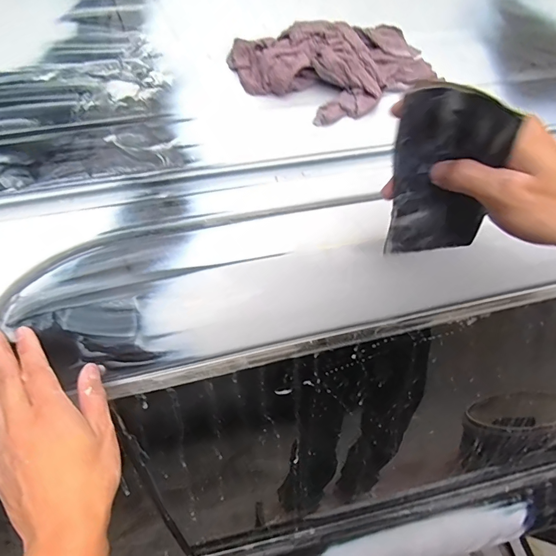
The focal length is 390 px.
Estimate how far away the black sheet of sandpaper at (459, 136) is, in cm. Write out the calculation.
Edges: (450, 82), (450, 248)
Physical size ≈ 12.0 cm
Size in the image = 248 - 82 = 166 px
Depth = focal length * physical size / size in the image = 390 * 12.0 / 166 = 28.2 cm
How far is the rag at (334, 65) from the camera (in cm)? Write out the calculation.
Edges: (247, 92), (411, 46)
Physical size ≈ 20.3 cm
Size in the image = sqrt((411 - 247)^2 + (92 - 46)^2) = 170 px
Depth = focal length * physical size / size in the image = 390 * 20.3 / 170 = 46.6 cm
